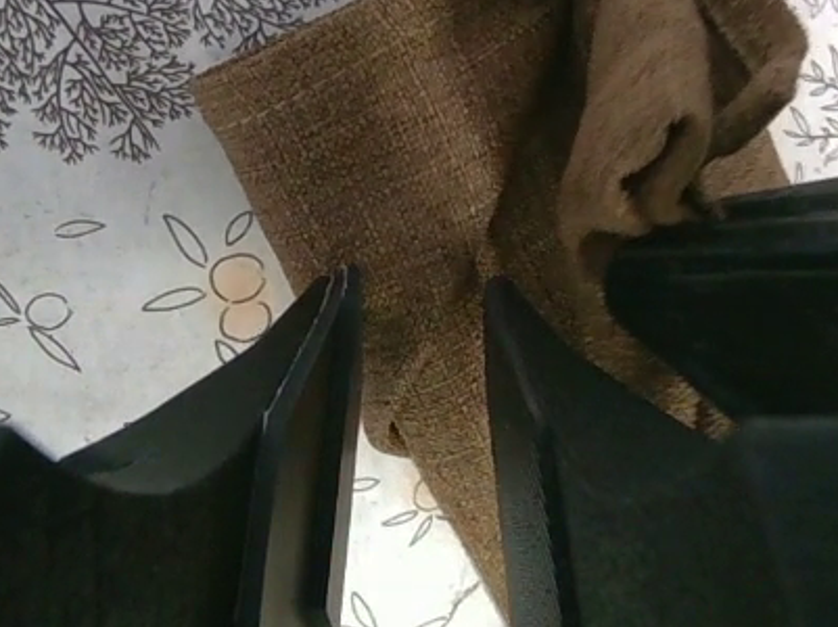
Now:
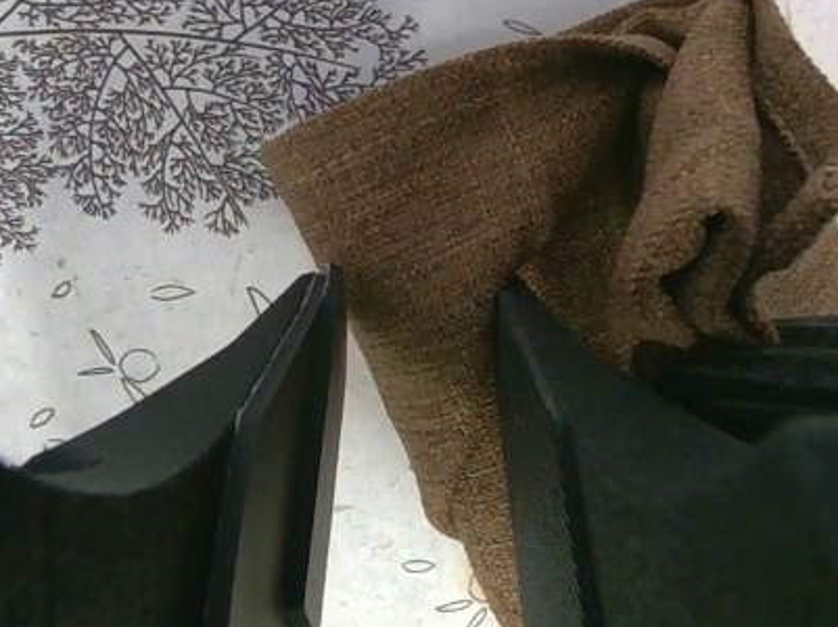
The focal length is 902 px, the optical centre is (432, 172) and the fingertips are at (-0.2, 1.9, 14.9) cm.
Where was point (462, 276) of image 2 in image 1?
[424, 202]
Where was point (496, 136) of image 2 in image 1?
[448, 62]
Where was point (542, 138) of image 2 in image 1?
[493, 59]
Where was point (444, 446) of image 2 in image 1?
[395, 363]
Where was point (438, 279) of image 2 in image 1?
[397, 204]
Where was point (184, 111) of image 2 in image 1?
[78, 27]
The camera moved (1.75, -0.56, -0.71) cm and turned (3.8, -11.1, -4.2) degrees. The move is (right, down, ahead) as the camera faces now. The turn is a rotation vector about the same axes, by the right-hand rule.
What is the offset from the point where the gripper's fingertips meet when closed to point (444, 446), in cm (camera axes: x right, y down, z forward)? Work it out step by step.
In image 1: (395, 363)
Lens distortion: small
Corrected for the turn = (395, 363) rotated by (-3.8, 11.1, 4.2) degrees = (555, 432)
Parallax in x = 555 - 444 = 111 px
Pixels from centre = 555 - 432 = 123 px
Depth = (focal length × move right - pixels from centre × move ahead) / parallax = (902 × 1.75 - 123 × (-0.71)) / 111 = (1578.5 - (-87.33)) / 111 = 1665.83 / 111 = 15.0 cm
Right of the camera = (x - centre x) × depth / focal length = (444 - 432) × 15.0 / 902 = 0.2 cm
Down from the camera = (y - centre y) × depth / focal length = (446 - 172) × 15.0 / 902 = 4.6 cm
From the fingertips = (right, down, depth) - fingertips = (0.2, 4.6, 15.0) - (-0.2, 1.9, 14.9) = (0.4, 2.7, 0.1) cm
Between the fingers? maybe
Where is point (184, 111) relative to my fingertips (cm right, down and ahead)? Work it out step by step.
In image 1: (78, 27)
Lens distortion: small
Corrected for the turn = (78, 27) rotated by (-3.8, 11.1, 4.2) degrees = (278, 76)
Parallax in x = 278 - 184 = 94 px
Pixels from centre = 278 - 432 = -154 px
Depth = (focal length × move right - pixels from centre × move ahead) / parallax = (902 × 1.75 - (-154) × (-0.71)) / 94 = (1578.5 - 109.34) / 94 = 1469.16 / 94 = 15.6 cm
Right of the camera = (x - centre x) × depth / focal length = (184 - 432) × 15.6 / 902 = -4.3 cm
Down from the camera = (y - centre y) × depth / focal length = (111 - 172) × 15.6 / 902 = -1.1 cm
From the fingertips = (right, down, depth) - fingertips = (-4.3, -1.1, 15.6) - (-0.2, 1.9, 14.9) = (-4.1, -3.0, 0.7) cm
Between the fingers? no
